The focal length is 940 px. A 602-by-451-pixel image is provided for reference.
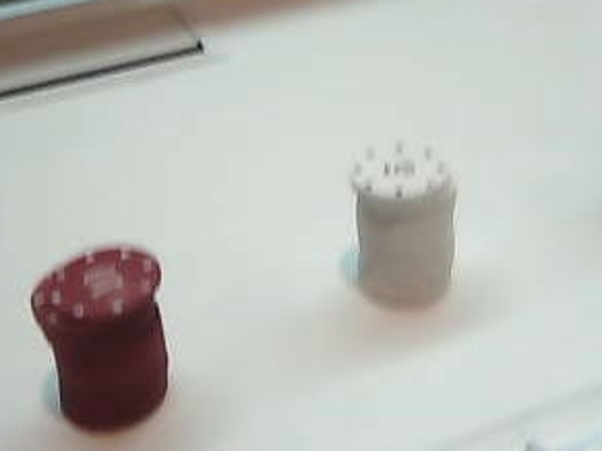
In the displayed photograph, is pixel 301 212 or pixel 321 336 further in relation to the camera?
pixel 301 212

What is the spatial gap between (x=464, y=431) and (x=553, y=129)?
21.2 centimetres

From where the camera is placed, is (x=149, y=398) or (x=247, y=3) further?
(x=247, y=3)

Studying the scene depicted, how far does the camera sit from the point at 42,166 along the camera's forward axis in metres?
0.497

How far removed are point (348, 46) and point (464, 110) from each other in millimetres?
114

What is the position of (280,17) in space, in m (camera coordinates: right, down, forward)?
(-0.014, -0.143, 0.639)

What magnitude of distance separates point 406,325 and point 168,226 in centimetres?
13.2

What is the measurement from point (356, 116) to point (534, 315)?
185 millimetres

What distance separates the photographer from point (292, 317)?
0.377 meters

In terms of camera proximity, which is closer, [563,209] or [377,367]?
[377,367]

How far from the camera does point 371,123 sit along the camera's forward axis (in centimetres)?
50.4

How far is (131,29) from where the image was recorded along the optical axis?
2.103ft

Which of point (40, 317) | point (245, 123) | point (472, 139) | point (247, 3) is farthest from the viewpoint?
point (247, 3)

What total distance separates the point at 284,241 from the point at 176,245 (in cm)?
4.9

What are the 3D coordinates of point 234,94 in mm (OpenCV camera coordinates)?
(-39, -77, 547)

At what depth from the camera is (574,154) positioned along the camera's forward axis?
0.459m

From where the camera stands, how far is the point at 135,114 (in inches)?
21.10

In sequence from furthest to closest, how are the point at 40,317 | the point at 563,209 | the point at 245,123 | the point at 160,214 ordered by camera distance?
1. the point at 245,123
2. the point at 160,214
3. the point at 563,209
4. the point at 40,317

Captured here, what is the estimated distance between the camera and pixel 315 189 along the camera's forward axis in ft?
1.487

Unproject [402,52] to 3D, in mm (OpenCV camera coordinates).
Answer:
(63, -107, 573)

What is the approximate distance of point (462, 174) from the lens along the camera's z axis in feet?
1.483

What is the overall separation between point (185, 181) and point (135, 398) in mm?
163

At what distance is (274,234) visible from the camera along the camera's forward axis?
42.7 cm
